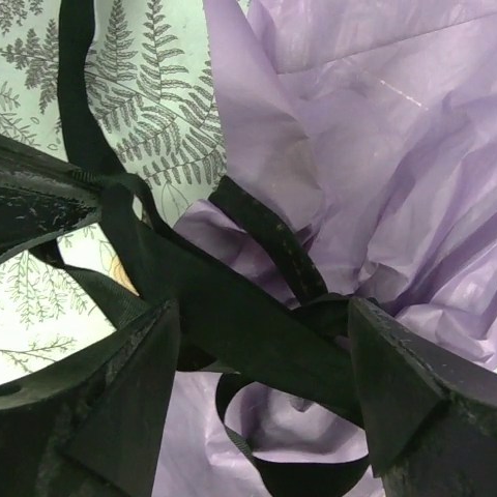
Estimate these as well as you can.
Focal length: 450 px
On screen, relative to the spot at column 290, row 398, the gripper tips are higher.
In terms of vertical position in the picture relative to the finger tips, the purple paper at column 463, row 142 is further up.
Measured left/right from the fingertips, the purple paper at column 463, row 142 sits 8 centimetres right.
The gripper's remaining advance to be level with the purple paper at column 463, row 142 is 6 centimetres.
